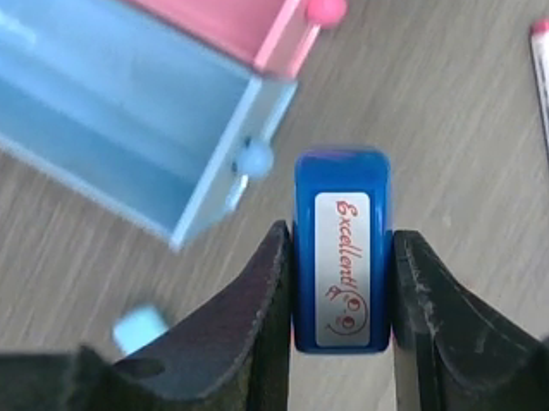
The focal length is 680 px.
So how far away from us is the spot at pixel <279, 377> in this picture? Use a full sentence. The depth of the spot at pixel <279, 377> is 10.8 centimetres.
How far away from the viewer does the spot at pixel <73, 208> sit? Use a full sentence. The distance from the camera to the spot at pixel <73, 208> is 35.9 centimetres.
Report the point-to-point distance between the spot at pixel <221, 188> and the spot at pixel <363, 363>. Use a full sentence. The real-world distance between the spot at pixel <221, 188> and the spot at pixel <363, 363> is approximately 12.0 centimetres.
Of the spot at pixel <221, 188> and the spot at pixel <363, 363>, which sits deeper in the scene? Use a full sentence. Between the spot at pixel <363, 363> and the spot at pixel <221, 188>, the one that lies farther from the camera is the spot at pixel <363, 363>.
please estimate depth for the spot at pixel <274, 148>
Use a full sentence. From where the picture was taken, the spot at pixel <274, 148> is about 33.8 centimetres away.
